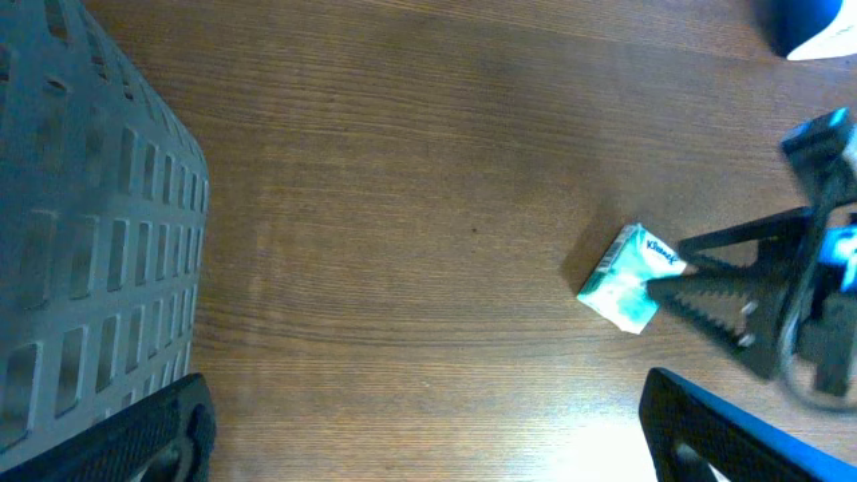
(1) How far are the tips of the gripper jaws from the teal pouch at (x=638, y=260), in cm?
Solution: I estimate 29.8 centimeters.
(2) Where does the grey slotted basket at (x=105, y=173) sit, left or right, with respect to the gripper?
Solution: Going by the photo, left.
(3) Along the approach axis, how far is the grey slotted basket at (x=105, y=173) ahead of the jaws, in cm?
Solution: 7.3 centimeters in the pointing direction.
(4) Should the gripper go up or down in the onboard camera view so it's aimed squarely at the grey slotted basket at (x=105, y=173)?
Solution: It's up.
